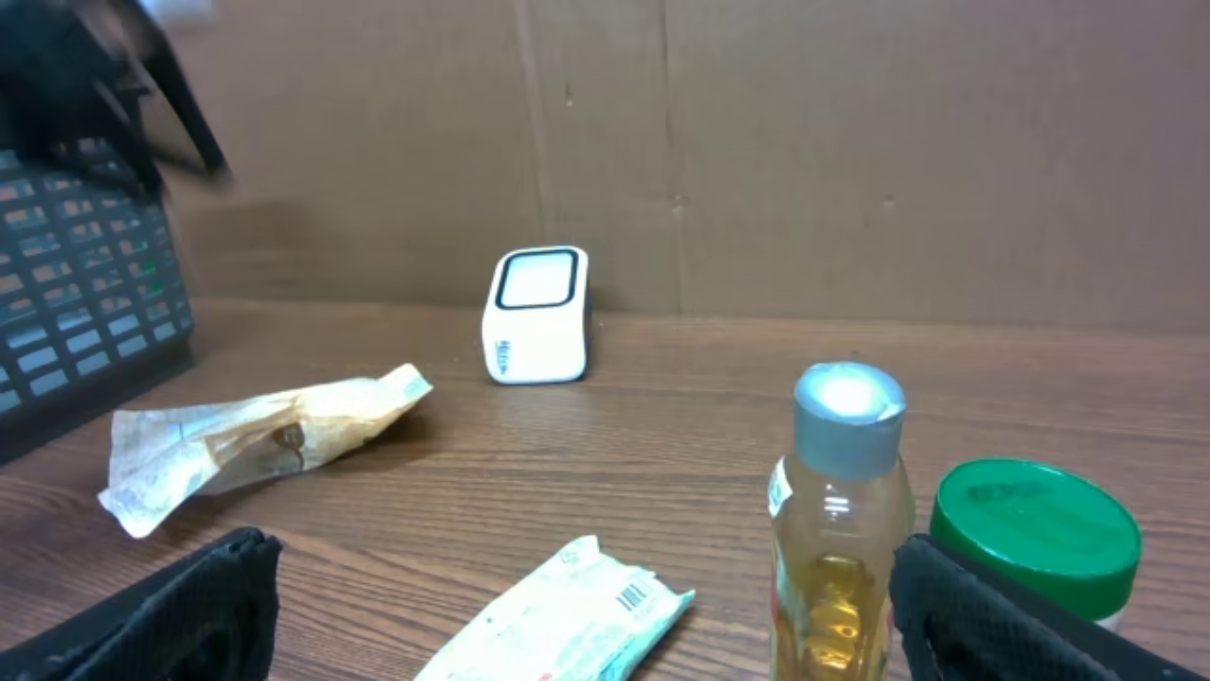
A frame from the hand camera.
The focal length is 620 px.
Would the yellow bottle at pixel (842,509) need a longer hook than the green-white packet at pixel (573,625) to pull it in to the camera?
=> no
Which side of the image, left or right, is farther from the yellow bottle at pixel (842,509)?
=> left
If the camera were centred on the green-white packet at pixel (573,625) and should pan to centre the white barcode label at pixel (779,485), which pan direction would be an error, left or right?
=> left
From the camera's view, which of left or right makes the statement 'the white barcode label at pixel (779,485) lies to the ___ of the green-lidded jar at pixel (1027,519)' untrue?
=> right
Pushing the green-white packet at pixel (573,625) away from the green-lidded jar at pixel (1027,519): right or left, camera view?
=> left
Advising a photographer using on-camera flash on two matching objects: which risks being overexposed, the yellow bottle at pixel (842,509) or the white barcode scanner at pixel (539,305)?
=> the yellow bottle
